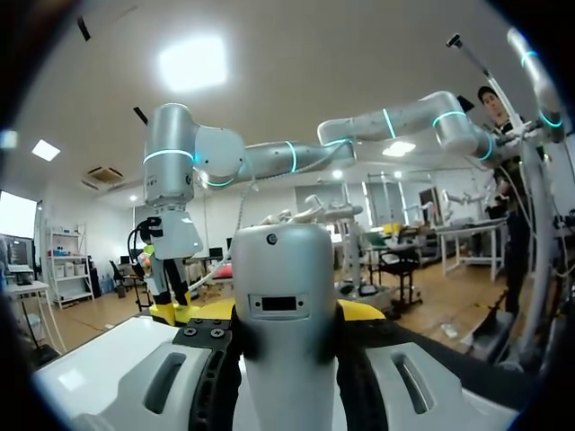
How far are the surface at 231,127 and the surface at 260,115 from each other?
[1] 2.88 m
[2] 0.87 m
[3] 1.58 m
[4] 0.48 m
[4] 0.48 m
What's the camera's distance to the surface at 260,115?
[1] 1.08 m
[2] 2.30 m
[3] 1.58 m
[2] 2.30 m
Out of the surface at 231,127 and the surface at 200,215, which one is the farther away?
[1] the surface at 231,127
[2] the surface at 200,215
[2] the surface at 200,215
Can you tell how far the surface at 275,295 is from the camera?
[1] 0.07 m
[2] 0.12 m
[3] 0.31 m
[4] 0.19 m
[1] 0.07 m
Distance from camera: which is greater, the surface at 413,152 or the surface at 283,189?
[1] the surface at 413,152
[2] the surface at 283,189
[2] the surface at 283,189
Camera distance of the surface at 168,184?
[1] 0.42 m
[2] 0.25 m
[2] 0.25 m
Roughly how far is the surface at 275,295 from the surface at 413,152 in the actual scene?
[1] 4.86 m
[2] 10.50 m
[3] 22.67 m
[1] 4.86 m
